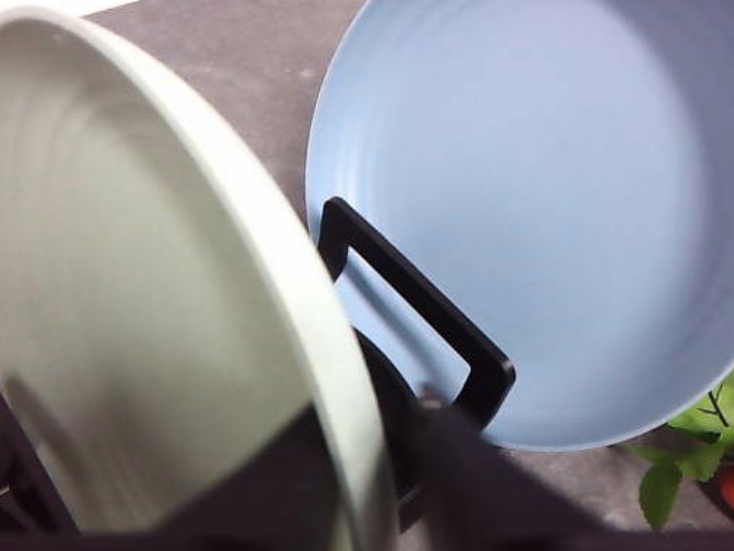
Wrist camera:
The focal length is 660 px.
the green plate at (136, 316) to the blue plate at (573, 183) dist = 17.1 centimeters.
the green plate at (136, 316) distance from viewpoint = 18.5 centimeters.
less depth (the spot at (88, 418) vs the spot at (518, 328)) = The spot at (88, 418).
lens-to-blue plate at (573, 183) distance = 26.1 centimeters.
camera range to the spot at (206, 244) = 15.5 centimeters.
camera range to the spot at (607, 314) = 25.2 centimeters.
